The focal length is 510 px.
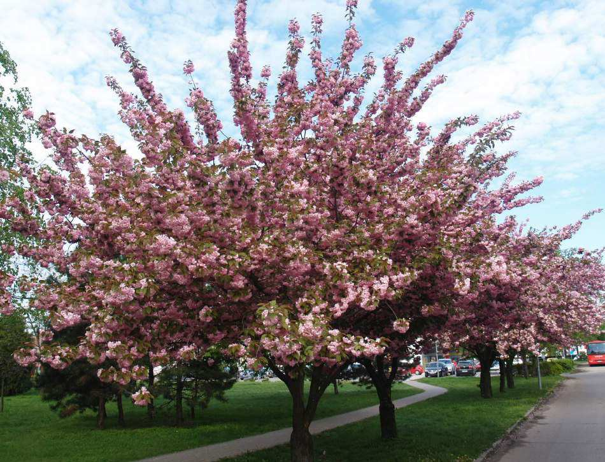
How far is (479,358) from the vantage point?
24188mm

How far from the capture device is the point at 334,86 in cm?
977

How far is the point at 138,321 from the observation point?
631cm

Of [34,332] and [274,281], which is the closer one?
[274,281]

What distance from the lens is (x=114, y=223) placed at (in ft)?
20.6

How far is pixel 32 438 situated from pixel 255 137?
13.4 m

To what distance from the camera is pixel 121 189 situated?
22.9 ft

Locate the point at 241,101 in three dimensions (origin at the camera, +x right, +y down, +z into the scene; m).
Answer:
(-0.96, -2.04, 8.03)

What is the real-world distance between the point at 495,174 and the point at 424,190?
472cm

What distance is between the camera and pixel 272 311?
530 centimetres

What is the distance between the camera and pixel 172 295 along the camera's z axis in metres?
6.73

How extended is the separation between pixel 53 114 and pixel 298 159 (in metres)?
3.92

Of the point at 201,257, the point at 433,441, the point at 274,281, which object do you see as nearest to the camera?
the point at 201,257

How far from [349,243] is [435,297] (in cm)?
197

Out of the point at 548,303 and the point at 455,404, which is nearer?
the point at 548,303

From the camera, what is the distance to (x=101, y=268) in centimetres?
658

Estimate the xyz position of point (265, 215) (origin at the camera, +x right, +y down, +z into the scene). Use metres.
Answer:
(-0.51, -0.21, 7.07)

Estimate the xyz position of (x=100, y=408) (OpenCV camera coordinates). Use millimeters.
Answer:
(-7013, 6163, 17781)

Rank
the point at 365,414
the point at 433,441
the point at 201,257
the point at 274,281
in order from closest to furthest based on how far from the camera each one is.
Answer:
the point at 201,257
the point at 274,281
the point at 433,441
the point at 365,414

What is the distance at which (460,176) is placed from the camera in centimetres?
756

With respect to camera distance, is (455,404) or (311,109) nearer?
(311,109)

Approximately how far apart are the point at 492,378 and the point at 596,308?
23918 millimetres

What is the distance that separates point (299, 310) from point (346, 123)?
3679 mm
